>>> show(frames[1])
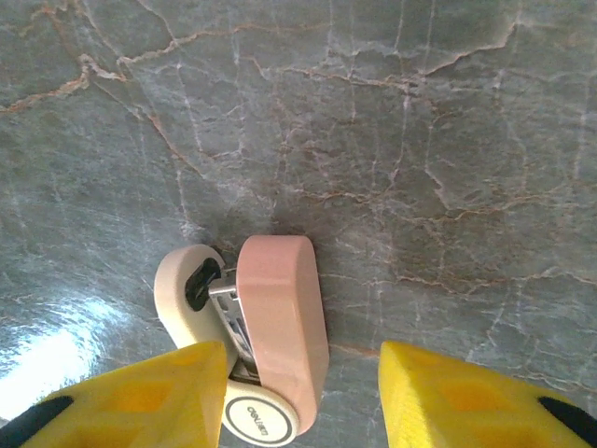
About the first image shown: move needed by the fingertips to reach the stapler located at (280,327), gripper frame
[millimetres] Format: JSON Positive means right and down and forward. {"right_mm": -6, "down_mm": -7, "forward_mm": 3}
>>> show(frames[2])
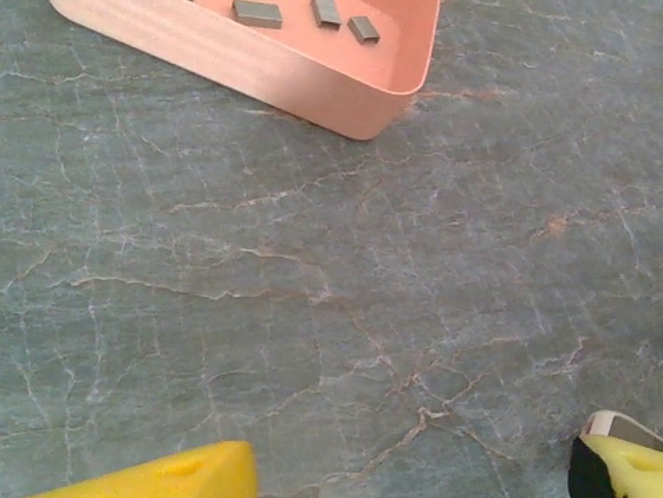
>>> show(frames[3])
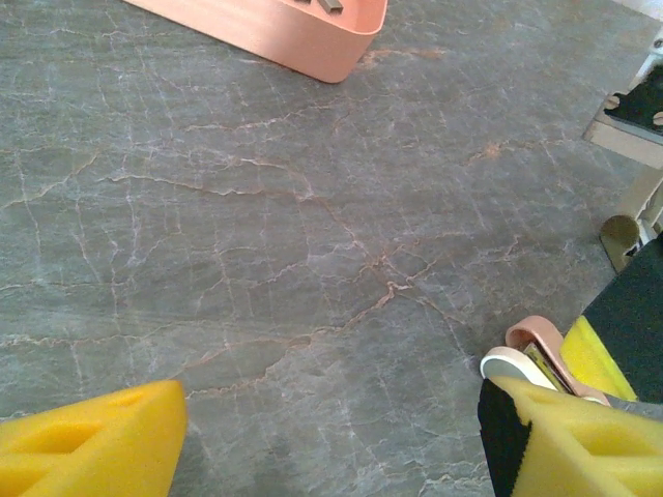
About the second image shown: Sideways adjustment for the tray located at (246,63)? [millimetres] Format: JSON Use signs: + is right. {"right_mm": -77}
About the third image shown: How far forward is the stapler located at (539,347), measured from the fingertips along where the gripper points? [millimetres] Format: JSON {"result_mm": 92}
